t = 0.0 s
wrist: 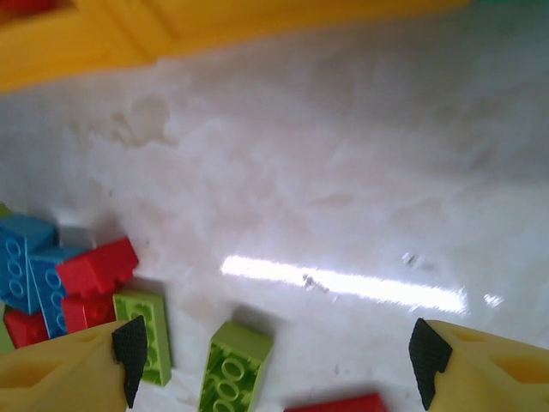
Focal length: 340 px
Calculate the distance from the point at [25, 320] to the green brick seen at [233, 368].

My estimate is 157 millimetres.

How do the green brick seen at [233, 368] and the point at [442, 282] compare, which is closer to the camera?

The nearer one is the point at [442, 282].

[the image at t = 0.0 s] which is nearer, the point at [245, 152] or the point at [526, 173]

The nearer one is the point at [526, 173].

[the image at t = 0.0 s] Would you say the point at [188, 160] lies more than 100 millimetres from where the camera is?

Yep

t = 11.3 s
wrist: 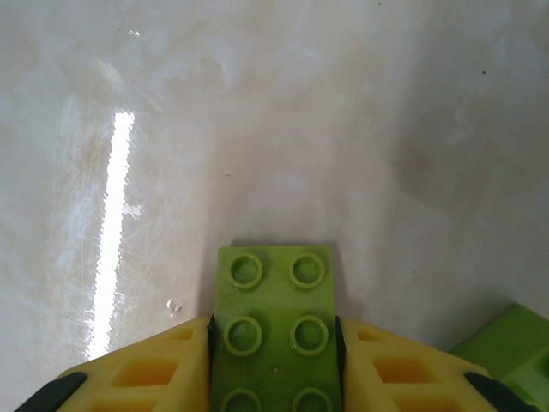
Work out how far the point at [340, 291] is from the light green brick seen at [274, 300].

~27 millimetres

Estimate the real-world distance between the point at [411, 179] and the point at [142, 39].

About 86 millimetres apart.

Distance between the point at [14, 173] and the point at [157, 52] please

It's about 54 millimetres.

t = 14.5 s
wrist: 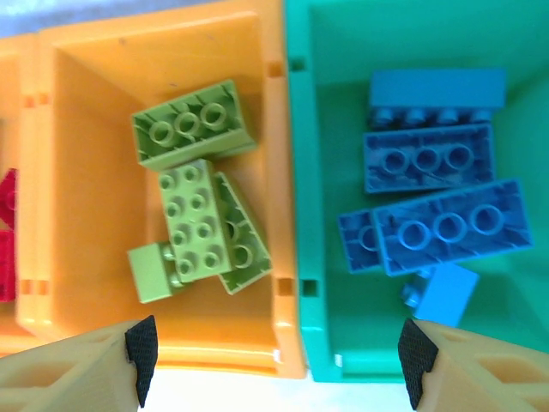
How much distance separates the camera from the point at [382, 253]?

Somewhere near 156 millimetres.

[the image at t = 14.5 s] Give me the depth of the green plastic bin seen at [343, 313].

I'd say 198 millimetres.

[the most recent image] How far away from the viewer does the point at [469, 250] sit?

It's 152 millimetres away.

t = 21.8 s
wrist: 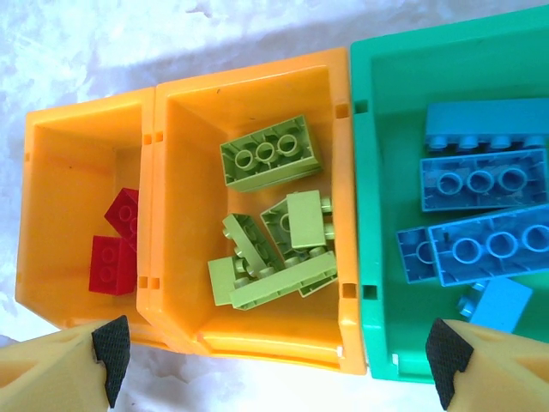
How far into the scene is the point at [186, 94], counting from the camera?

Close to 206 millimetres.

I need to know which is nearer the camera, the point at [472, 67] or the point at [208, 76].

The point at [472, 67] is in front.

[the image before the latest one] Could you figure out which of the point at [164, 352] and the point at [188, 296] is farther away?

It would be the point at [188, 296].

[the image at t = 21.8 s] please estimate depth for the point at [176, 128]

Looks like 217 millimetres.

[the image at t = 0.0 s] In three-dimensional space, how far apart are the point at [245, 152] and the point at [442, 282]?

Close to 113 millimetres.

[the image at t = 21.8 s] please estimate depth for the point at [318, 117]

About 234 millimetres.

